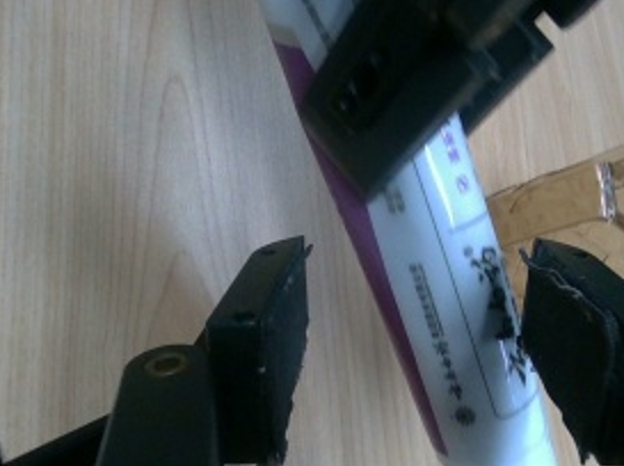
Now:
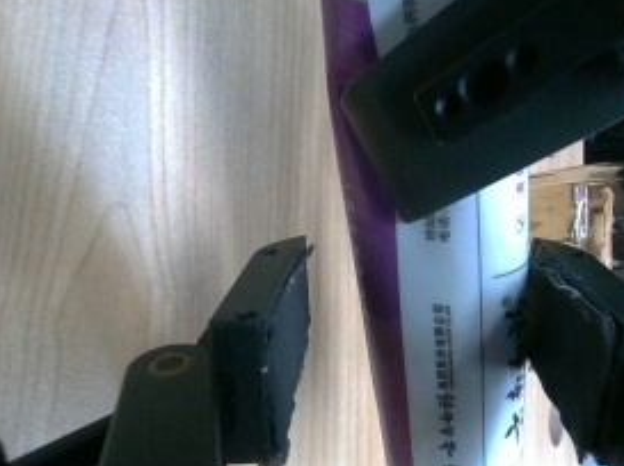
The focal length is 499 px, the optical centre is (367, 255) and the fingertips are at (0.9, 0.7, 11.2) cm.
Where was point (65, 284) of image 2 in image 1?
[148, 320]
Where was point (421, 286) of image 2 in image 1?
[395, 252]
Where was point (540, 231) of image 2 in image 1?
[558, 214]
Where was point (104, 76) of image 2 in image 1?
[160, 153]
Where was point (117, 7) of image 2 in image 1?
[165, 101]
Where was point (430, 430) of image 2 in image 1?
[437, 378]
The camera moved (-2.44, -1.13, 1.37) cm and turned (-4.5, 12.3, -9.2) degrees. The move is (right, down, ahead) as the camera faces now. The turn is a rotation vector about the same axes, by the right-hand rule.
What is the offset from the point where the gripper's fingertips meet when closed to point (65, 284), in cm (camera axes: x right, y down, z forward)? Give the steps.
In image 1: (148, 320)
Lens distortion: small
Without the rotation = (148, 320) rotated by (4.5, -12.3, 9.2) degrees = (1, 237)
Shift in x = 1 - 65 = -64 px
Pixels from centre = 1 - 367 = -366 px
Depth = (focal length * move right - pixels from centre * move ahead) / shift = (499 * (-2.44) - (-366) * 1.37) / (-64) = (-1217.56 - (-501.42)) / (-64) = -716.14 / (-64) = 11.2 cm
Right of the camera = (x - centre x) * depth / focal length = (65 - 367) * 11.2 / 499 = -6.8 cm
Down from the camera = (y - centre y) * depth / focal length = (284 - 255) * 11.2 / 499 = 0.7 cm
Offset = (right, down, depth) - fingertips = (-6.8, 0.7, 11.2) - (0.9, 0.7, 11.2) = (-7.7, 0.0, 0.0) cm
Between the fingers? no
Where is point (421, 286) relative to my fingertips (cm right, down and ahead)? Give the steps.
In image 1: (395, 252)
Lens distortion: small
Without the rotation = (395, 252) rotated by (4.5, -12.3, 9.2) degrees = (291, 208)
Shift in x = 291 - 421 = -130 px
Pixels from centre = 291 - 367 = -76 px
Depth = (focal length * move right - pixels from centre * move ahead) / shift = (499 * (-2.44) - (-76) * 1.37) / (-130) = (-1217.56 - (-104.12)) / (-130) = -1113.44 / (-130) = 8.6 cm
Right of the camera = (x - centre x) * depth / focal length = (421 - 367) * 8.6 / 499 = 0.9 cm
Down from the camera = (y - centre y) * depth / focal length = (286 - 255) * 8.6 / 499 = 0.5 cm
Offset = (right, down, depth) - fingertips = (0.9, 0.5, 8.6) - (0.9, 0.7, 11.2) = (0.0, -0.2, -2.6) cm
Between the fingers? yes
